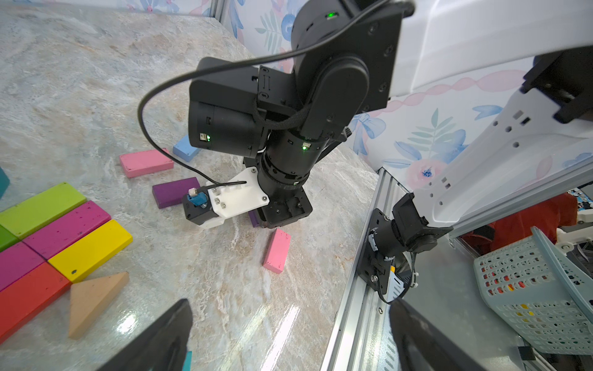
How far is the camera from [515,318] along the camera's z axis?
0.510 m

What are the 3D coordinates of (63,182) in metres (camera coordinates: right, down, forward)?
(-0.259, -0.007, 0.235)

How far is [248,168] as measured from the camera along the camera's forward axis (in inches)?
10.75

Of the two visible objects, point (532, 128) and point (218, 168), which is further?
point (218, 168)

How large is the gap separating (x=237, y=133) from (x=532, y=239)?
74.7 cm

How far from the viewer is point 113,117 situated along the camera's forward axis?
1.049 ft

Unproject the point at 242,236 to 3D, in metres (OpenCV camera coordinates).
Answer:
(-0.077, 0.070, 0.325)

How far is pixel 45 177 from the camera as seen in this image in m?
0.241

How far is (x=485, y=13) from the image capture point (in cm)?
13.1

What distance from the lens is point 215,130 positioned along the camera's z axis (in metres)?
0.168

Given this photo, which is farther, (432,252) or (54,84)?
(432,252)

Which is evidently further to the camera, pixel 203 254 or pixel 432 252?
pixel 432 252

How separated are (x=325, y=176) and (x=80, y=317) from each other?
1.468ft

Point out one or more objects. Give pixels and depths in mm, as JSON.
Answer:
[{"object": "tan wedge", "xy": [93, 296], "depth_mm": 190}]

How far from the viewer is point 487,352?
463 mm

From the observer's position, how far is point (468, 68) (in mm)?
156

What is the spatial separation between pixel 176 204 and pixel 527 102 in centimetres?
44.0

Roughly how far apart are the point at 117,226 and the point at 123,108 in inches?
7.97
